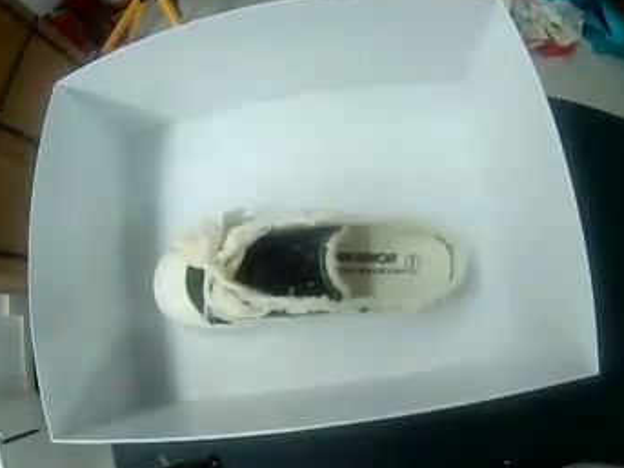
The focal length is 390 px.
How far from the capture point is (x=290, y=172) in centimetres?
36.9

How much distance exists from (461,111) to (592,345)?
27.1 cm

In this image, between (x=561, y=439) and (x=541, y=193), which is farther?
(x=561, y=439)

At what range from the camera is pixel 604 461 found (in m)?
0.269

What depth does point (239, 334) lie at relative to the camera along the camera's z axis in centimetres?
33.9

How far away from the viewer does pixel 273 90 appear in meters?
0.373

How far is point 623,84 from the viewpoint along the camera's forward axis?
19.92 inches

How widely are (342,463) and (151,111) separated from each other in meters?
0.396

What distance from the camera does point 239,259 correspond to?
0.289 meters

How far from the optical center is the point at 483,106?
1.075ft

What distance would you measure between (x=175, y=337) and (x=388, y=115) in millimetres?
300

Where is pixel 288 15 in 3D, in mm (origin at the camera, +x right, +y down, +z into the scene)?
(-23, -176, 271)

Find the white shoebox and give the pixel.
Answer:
[308, 412]

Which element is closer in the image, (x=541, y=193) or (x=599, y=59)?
(x=541, y=193)

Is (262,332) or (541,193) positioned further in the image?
(262,332)

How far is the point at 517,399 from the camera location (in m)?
0.300

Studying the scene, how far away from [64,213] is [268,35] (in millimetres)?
219

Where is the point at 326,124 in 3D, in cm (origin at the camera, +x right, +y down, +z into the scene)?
(1.2, -11.1, 37.7)
